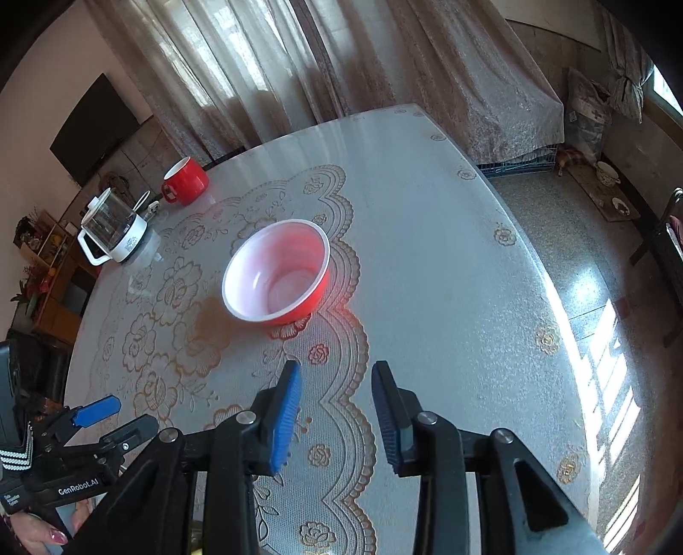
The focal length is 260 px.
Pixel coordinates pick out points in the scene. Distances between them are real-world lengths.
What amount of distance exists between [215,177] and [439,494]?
2.179 ft

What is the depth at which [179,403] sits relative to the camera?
0.845ft

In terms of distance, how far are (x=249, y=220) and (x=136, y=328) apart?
0.903 feet

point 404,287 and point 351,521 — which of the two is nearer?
point 351,521

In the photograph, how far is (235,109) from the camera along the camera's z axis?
1227 mm

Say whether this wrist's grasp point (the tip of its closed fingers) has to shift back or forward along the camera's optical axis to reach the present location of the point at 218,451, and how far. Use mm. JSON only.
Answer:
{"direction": "back", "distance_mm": 69}

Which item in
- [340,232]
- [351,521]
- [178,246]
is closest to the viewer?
[351,521]

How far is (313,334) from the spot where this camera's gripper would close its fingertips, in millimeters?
125

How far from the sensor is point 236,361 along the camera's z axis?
263mm

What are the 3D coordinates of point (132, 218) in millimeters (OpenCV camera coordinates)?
(-507, -197, 482)

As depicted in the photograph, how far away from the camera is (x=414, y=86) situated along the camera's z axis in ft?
3.42

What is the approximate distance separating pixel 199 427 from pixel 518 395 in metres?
0.32

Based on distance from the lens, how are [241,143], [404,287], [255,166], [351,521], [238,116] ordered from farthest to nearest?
[241,143], [238,116], [255,166], [404,287], [351,521]

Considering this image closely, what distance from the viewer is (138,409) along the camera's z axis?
0.27 metres

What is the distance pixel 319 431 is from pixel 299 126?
5.542 feet

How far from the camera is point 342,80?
1.12 meters

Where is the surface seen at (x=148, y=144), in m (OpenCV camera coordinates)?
(-1.416, -1.157, 1.334)

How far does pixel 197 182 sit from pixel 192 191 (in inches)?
0.85

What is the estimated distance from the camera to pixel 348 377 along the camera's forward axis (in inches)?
8.71

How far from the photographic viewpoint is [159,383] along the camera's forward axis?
0.28 metres

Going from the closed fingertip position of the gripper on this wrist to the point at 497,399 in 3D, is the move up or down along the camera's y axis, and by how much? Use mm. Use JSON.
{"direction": "down", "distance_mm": 46}

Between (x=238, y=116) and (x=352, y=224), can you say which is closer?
(x=352, y=224)

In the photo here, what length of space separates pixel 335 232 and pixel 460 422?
24.7 cm

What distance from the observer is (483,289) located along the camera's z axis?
0.22 metres

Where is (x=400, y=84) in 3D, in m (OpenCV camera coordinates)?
(0.352, -1.169, 1.046)

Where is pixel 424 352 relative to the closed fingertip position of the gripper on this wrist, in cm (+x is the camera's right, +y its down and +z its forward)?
(7.4, 1.0, 8.3)

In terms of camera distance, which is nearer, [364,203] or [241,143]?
[364,203]
